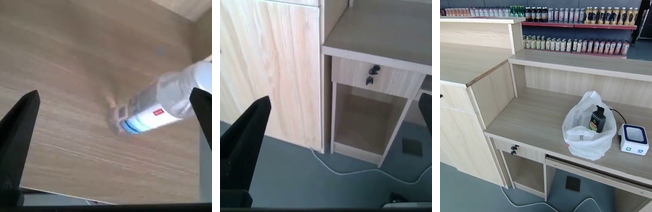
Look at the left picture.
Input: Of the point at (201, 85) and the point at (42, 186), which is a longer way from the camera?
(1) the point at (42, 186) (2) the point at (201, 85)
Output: 1
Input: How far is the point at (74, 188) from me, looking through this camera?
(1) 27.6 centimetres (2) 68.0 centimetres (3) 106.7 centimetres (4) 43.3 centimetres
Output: 1
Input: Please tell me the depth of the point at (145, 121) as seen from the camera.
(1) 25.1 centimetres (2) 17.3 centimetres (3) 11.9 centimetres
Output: 1
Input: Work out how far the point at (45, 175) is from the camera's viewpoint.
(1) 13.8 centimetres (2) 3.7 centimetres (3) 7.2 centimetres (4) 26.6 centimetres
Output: 4
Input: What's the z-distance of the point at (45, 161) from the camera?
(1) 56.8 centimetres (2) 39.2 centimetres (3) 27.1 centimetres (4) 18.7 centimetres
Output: 3
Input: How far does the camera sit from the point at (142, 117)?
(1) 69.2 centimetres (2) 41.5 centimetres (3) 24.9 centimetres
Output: 3
